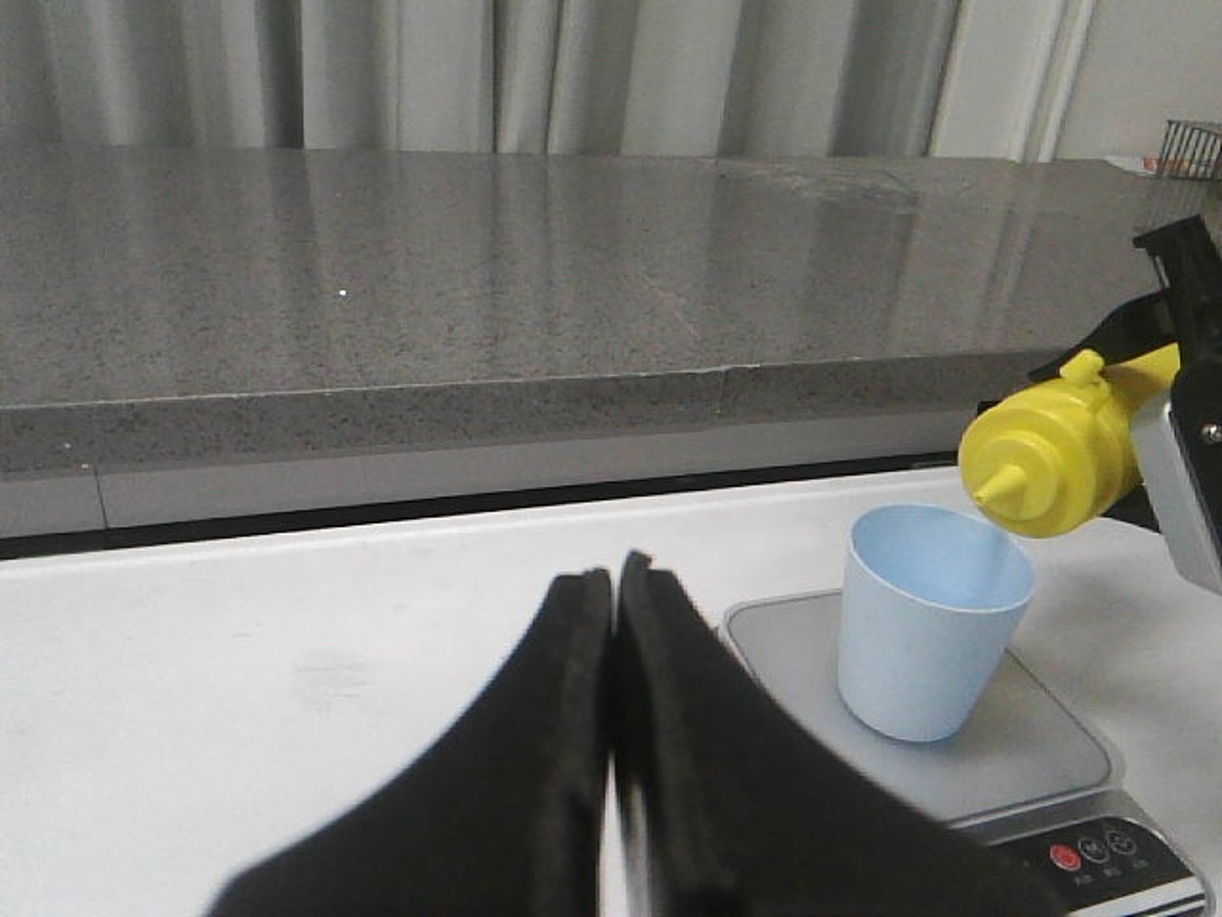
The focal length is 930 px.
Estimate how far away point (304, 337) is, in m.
0.588
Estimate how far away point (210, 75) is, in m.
1.021
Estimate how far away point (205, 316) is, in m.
0.605
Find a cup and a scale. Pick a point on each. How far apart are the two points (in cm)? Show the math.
Cup: pixel (940, 583), depth ~ 41.1 cm
Scale: pixel (1024, 778), depth ~ 39.1 cm
Gap across the image ~ 8.2 cm
Depth gap = 41.1 - 39.1 = 2.0 cm
Distance = sqrt(gap across the image**2 + depth gap**2) = sqrt(8.2**2 + 2.0**2) = 8.4 cm
